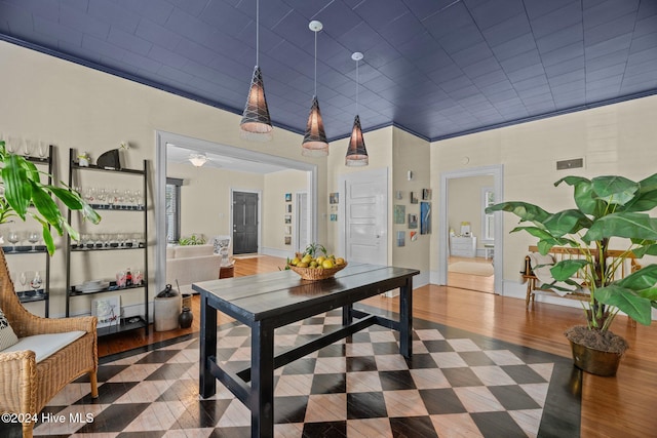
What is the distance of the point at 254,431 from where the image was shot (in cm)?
154

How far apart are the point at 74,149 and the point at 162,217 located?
3.49ft

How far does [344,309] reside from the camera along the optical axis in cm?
304

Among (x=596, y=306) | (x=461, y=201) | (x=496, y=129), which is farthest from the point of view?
(x=461, y=201)

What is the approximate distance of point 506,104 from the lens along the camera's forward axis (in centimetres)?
399

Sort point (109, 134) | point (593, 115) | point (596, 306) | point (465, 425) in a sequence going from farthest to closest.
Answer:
point (593, 115) → point (109, 134) → point (596, 306) → point (465, 425)

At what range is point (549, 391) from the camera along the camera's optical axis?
2.12 m

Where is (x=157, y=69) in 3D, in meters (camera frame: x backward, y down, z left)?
(-3.09, -1.61, 1.83)

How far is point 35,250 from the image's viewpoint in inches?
104

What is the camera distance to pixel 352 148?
9.32 ft

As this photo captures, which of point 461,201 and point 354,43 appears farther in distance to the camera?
point 461,201

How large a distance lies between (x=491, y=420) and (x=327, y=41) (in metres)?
3.14

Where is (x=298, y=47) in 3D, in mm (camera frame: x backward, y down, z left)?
(-2682, -1595, 282)

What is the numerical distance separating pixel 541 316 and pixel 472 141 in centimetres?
300

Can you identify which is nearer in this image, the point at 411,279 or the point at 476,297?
the point at 411,279

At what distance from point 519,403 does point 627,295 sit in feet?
3.25

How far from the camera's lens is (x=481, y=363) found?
2.52 metres

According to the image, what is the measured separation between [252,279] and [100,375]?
144 cm

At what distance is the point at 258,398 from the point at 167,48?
9.99 feet

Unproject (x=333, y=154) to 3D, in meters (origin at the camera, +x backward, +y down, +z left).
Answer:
(-5.56, -1.25, -0.09)

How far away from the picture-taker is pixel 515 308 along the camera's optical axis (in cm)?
411

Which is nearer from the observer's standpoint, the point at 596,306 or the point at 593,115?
the point at 596,306

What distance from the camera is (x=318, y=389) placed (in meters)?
2.14
